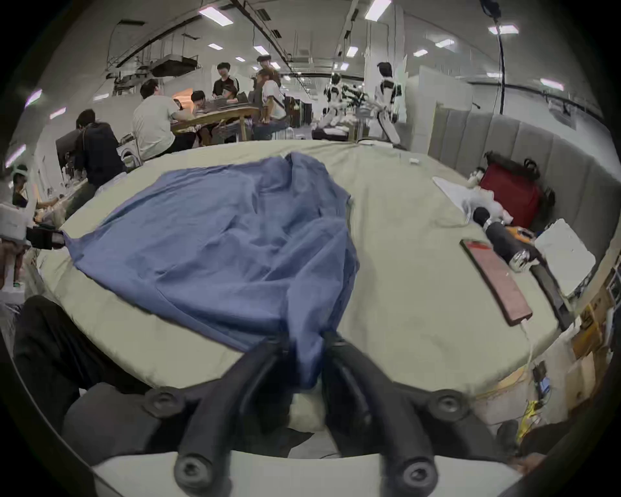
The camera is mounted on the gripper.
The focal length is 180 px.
**Question:** Quick one: depth of pixel (221, 216)? Measure in mm.
**Answer:** 270 mm

**Question:** Quick one: depth of pixel (312, 160)? Measure in mm.
**Answer:** 391 mm

**Question:** Quick one: depth of pixel (153, 182)? Measure in mm.
**Answer:** 445 mm

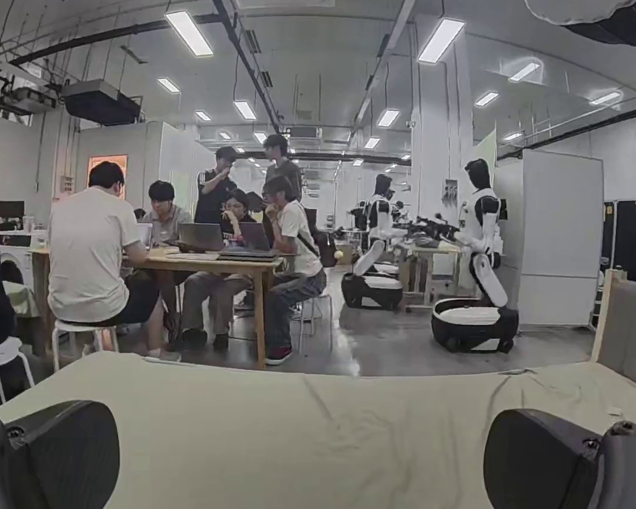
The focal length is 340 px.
**Question:** Quick one: depth of pixel (380, 234)? Measure in mm.
**Answer:** 3703 mm

**Question:** Quick one: depth of pixel (133, 89)? Measure in mm.
**Answer:** 6293 mm

**Question:** Quick one: depth of pixel (209, 270)? Measure in mm.
**Answer:** 1774 mm

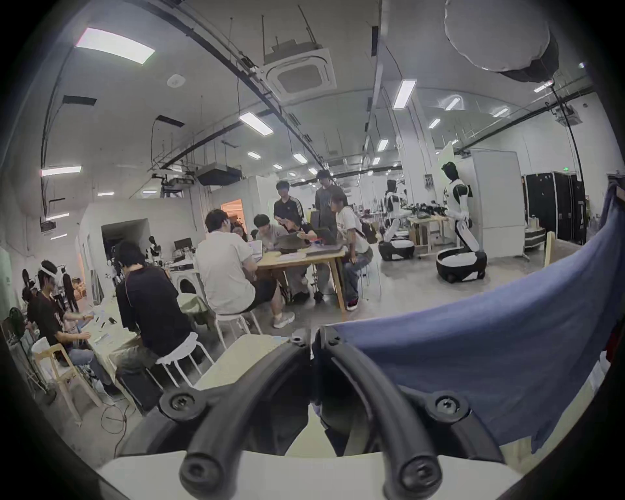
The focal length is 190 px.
**Question:** Quick one: depth of pixel (458, 220)? Measure in mm.
**Answer:** 1855 mm

**Question:** Quick one: depth of pixel (219, 229)? Measure in mm.
**Answer:** 1401 mm

**Question:** Quick one: depth of pixel (339, 248)? Measure in mm.
**Answer:** 1612 mm

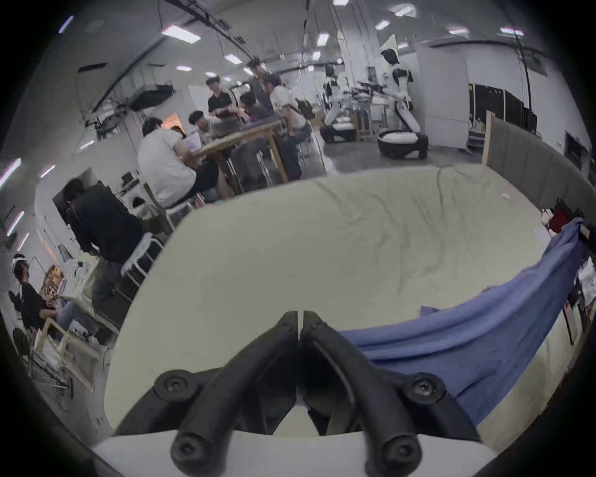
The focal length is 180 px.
**Question:** Quick one: depth of pixel (253, 164)? Measure in mm.
**Answer:** 2097 mm

**Question:** Quick one: depth of pixel (239, 338)? Measure in mm.
**Answer:** 346 mm

**Question:** Quick one: depth of pixel (340, 310)? Measure in mm.
**Answer:** 350 mm

